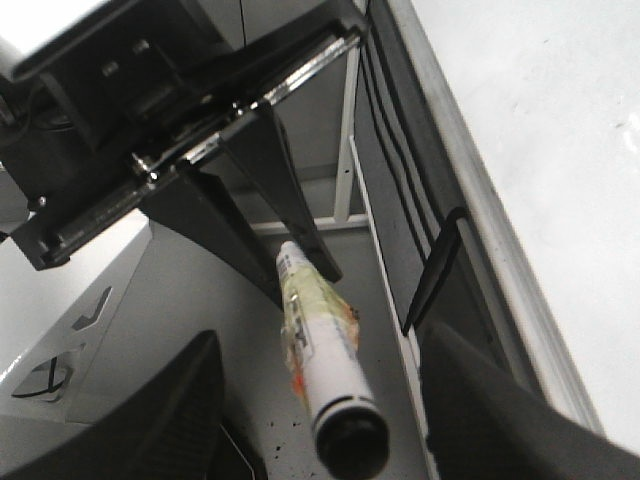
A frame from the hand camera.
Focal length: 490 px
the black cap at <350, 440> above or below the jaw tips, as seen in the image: Below.
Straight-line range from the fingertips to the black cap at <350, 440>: 0.034 meters.
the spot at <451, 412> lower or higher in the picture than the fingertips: Lower.
